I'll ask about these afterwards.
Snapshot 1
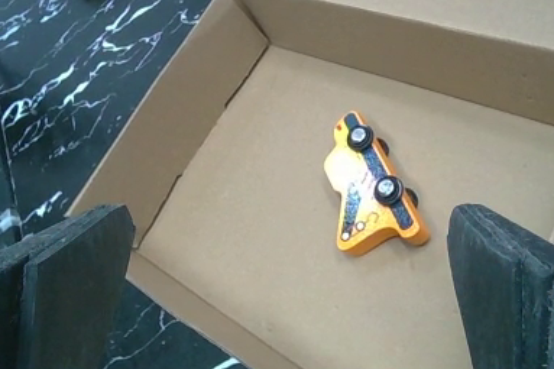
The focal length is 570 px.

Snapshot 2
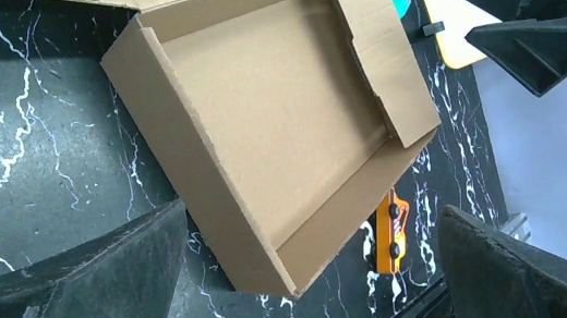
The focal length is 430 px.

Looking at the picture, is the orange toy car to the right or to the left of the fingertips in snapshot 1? right
